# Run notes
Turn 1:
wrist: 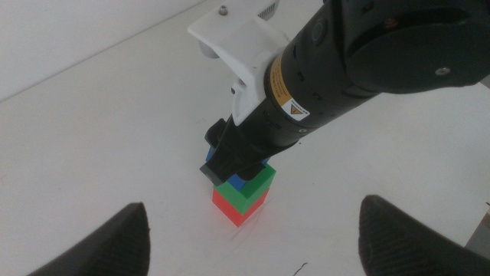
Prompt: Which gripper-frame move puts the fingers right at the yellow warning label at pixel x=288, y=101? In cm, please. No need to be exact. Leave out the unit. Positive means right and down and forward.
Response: [+2, -1, +11]

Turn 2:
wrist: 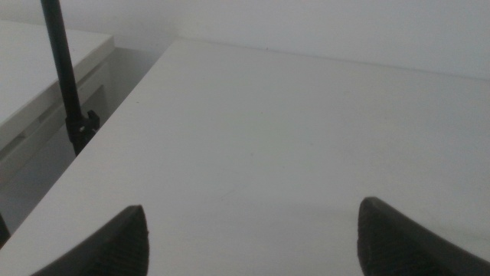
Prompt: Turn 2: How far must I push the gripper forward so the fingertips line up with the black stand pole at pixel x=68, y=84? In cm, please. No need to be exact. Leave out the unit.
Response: 32

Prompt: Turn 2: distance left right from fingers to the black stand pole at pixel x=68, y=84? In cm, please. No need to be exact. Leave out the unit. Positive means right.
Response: -22

